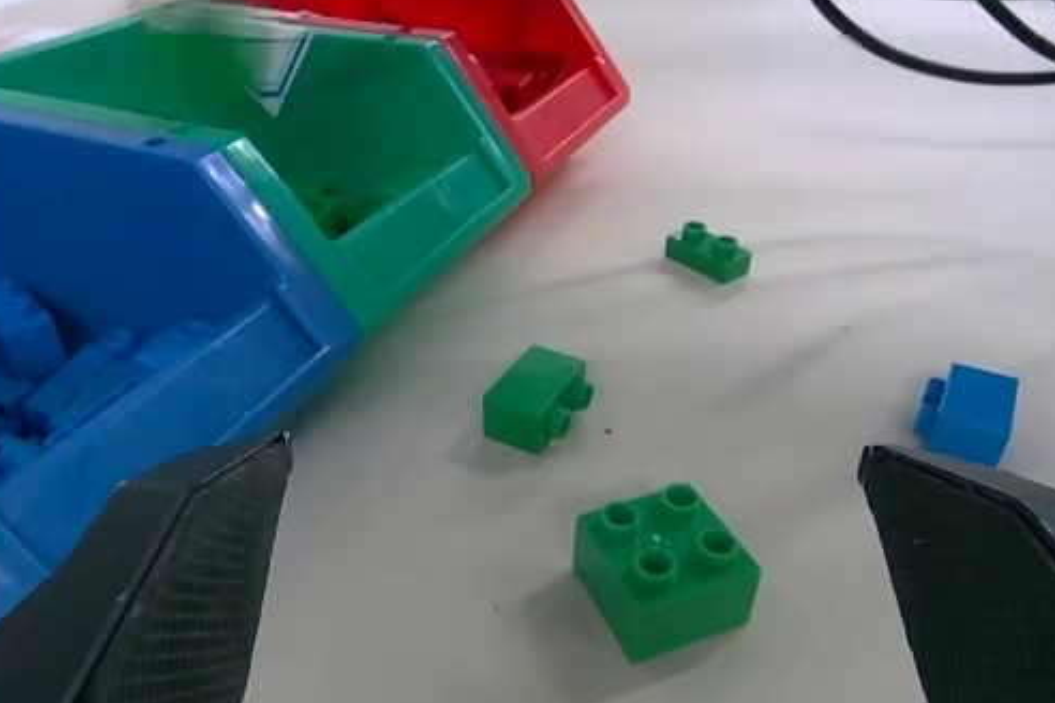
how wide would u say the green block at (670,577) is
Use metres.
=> 0.036
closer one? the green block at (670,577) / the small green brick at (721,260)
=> green block
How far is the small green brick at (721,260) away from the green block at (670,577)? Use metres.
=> 0.171
